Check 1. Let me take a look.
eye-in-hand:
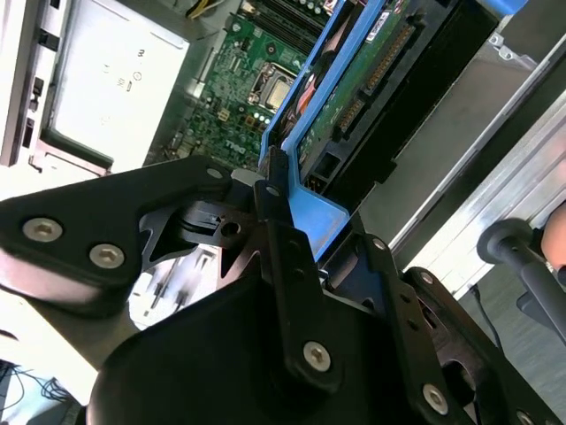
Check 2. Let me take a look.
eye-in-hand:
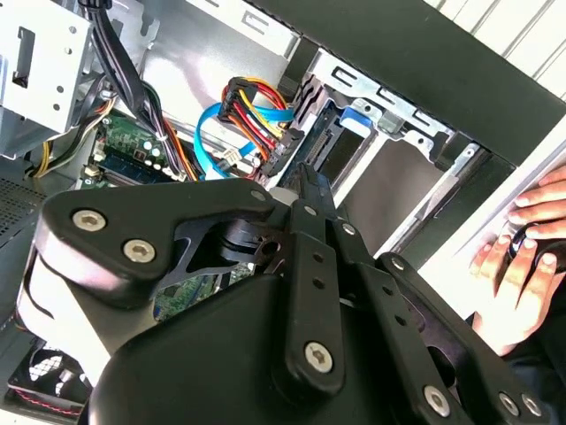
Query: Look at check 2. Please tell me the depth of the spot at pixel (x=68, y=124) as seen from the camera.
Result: 0.185 m
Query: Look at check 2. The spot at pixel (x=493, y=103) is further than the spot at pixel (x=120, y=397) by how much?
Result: 0.116 m
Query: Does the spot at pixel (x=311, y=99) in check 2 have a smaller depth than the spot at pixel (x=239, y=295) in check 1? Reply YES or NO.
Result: NO
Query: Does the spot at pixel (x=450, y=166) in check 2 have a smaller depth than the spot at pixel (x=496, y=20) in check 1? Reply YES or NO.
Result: NO
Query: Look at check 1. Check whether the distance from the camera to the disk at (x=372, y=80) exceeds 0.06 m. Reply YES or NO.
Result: YES
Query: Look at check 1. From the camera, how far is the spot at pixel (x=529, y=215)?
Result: 0.516 m
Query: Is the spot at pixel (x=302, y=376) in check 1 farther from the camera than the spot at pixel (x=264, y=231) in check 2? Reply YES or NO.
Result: NO
